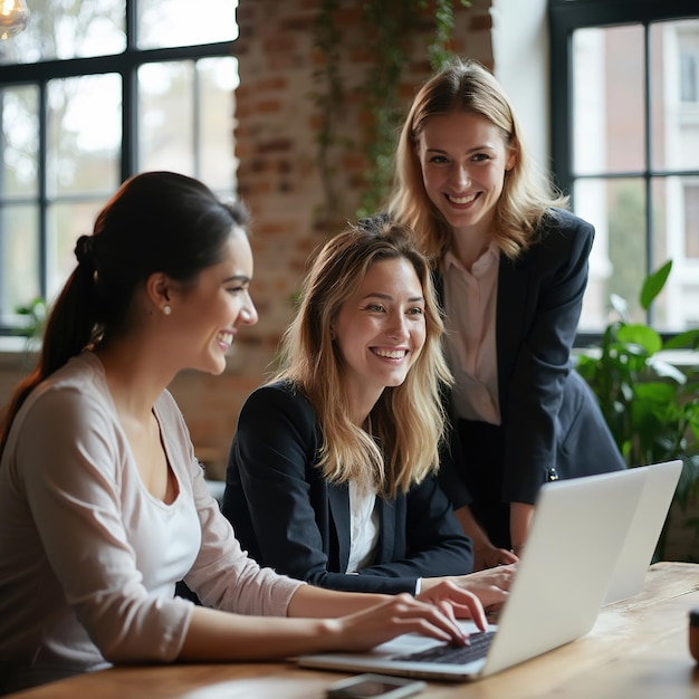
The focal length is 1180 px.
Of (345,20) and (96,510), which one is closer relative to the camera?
(96,510)

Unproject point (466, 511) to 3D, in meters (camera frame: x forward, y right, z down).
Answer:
(2.71, 0.27, 0.37)

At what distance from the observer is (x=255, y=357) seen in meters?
4.55

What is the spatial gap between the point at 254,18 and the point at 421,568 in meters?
2.84

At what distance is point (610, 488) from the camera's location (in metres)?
1.60

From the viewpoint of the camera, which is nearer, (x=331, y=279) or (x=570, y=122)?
(x=331, y=279)

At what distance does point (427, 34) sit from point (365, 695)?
3.14m

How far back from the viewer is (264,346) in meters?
4.54

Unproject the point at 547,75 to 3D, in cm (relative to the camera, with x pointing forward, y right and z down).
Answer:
(434, 73, -101)

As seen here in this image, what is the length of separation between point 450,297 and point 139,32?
300 centimetres

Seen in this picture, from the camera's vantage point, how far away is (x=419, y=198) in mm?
2818

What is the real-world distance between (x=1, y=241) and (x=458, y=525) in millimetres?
4005

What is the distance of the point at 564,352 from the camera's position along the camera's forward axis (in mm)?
2697

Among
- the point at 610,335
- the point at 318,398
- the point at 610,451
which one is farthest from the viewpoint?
the point at 610,335

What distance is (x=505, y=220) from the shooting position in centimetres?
272

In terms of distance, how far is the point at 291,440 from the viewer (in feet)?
7.33

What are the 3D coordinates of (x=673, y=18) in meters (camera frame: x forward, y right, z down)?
(4.17, 1.15, -1.17)

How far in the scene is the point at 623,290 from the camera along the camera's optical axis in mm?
4336

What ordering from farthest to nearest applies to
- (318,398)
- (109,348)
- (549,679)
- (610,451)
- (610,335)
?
1. (610,335)
2. (610,451)
3. (318,398)
4. (109,348)
5. (549,679)

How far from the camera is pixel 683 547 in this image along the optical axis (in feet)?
13.0

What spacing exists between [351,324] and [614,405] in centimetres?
156

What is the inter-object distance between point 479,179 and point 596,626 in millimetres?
1153

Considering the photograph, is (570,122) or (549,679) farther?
(570,122)
